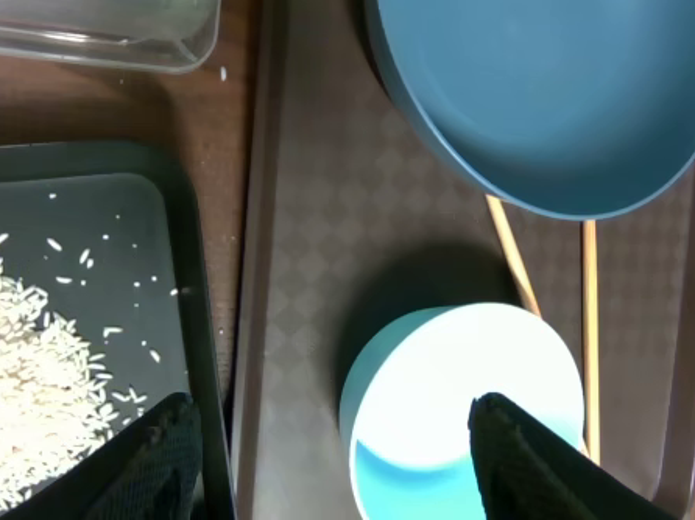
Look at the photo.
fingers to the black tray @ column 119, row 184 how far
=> I estimate 6.0 inches.
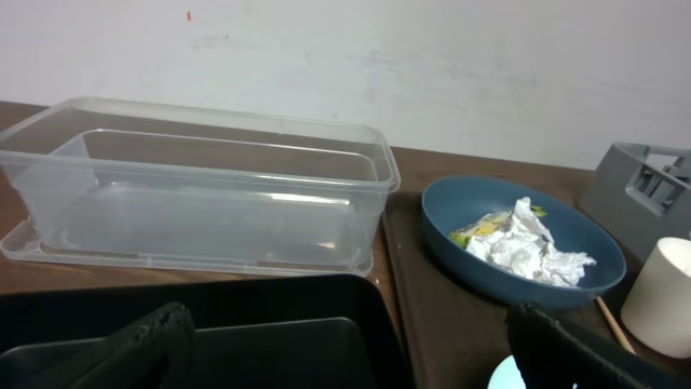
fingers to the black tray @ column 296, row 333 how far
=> I estimate 7.7 inches.
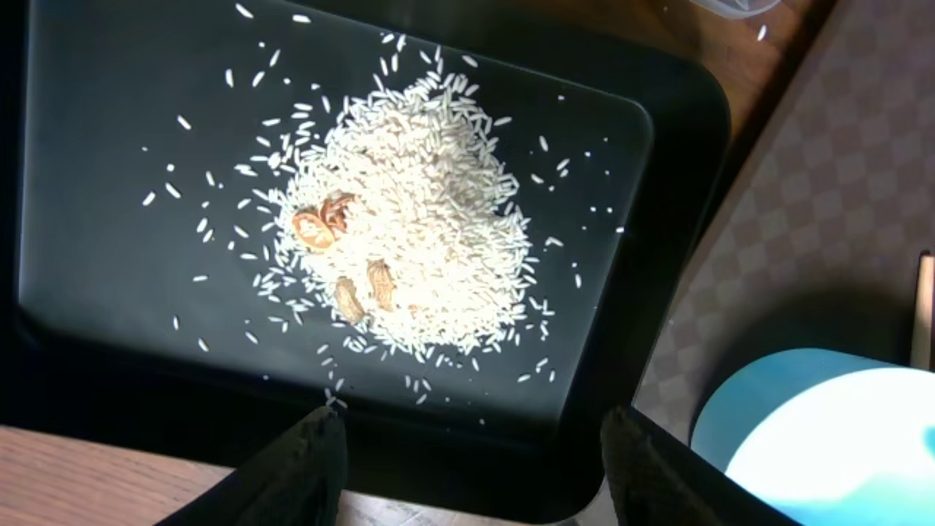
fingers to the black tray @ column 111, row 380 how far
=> I estimate 7.5 inches.
